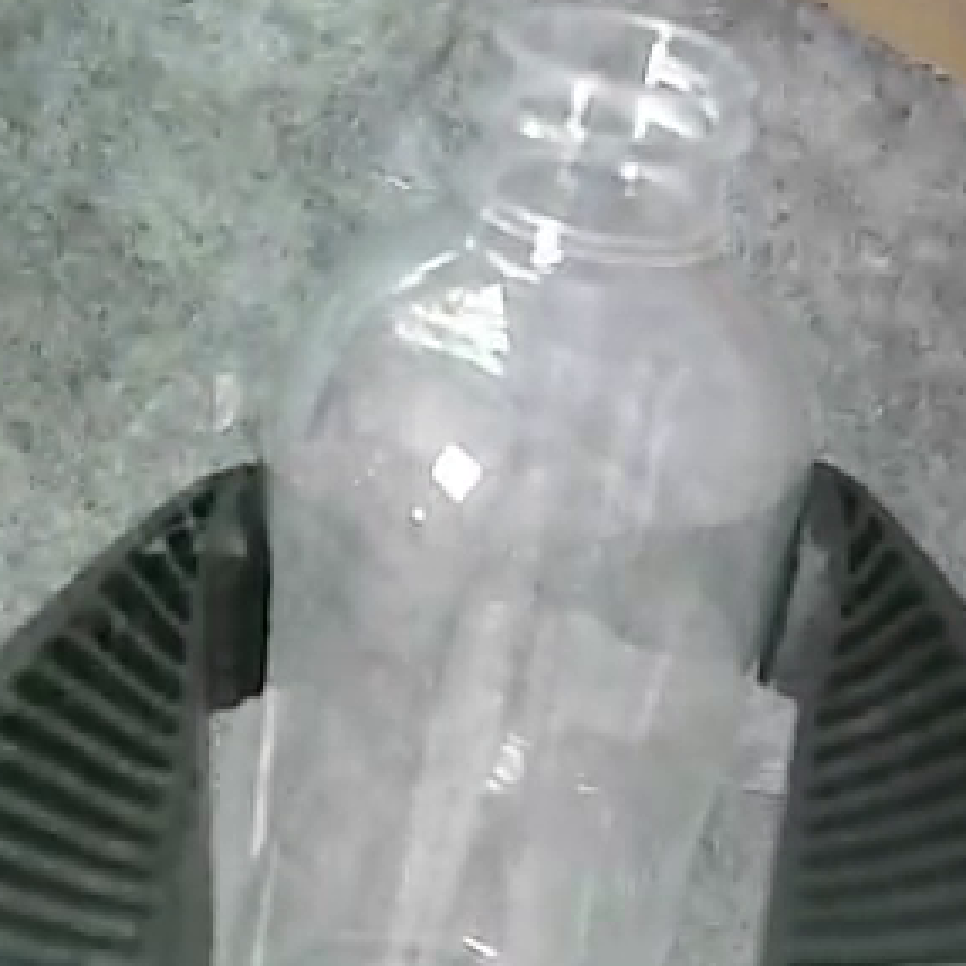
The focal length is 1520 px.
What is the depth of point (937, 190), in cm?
22.7
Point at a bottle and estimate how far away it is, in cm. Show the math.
Pixel: (535, 434)
Edges: (272, 533), (780, 579)
Size in pixels = √((780 − 272)² + (579 − 533)²) = 510 px
True size ≈ 4.4 cm
Depth = focal length × true size / size in pixels = 1520 × 4.4 / 510 = 13.1 cm
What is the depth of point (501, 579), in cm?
12.9
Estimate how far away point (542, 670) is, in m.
0.133
